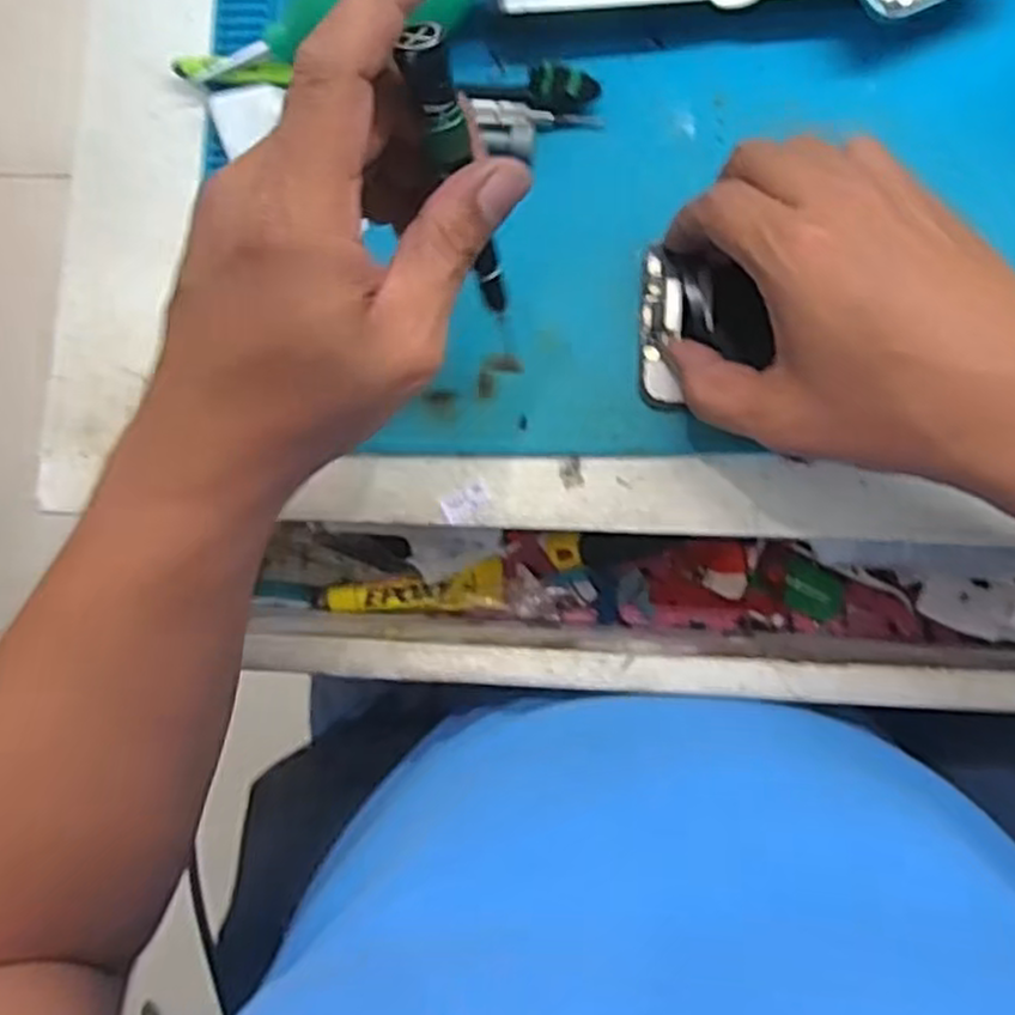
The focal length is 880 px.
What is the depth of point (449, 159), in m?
0.28
